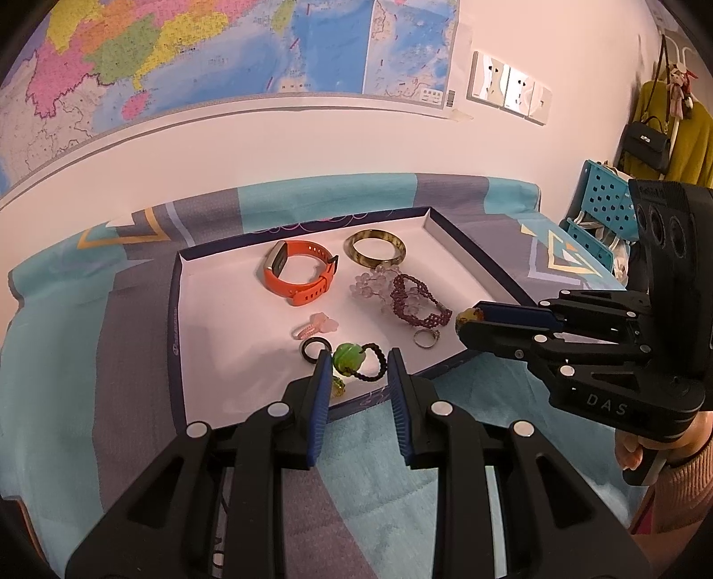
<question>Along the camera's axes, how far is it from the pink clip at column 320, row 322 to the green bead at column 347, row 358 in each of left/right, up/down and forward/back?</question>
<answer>right 2 centimetres, down 0 centimetres, back 9 centimetres</answer>
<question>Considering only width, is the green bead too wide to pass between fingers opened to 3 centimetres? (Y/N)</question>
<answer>N</answer>
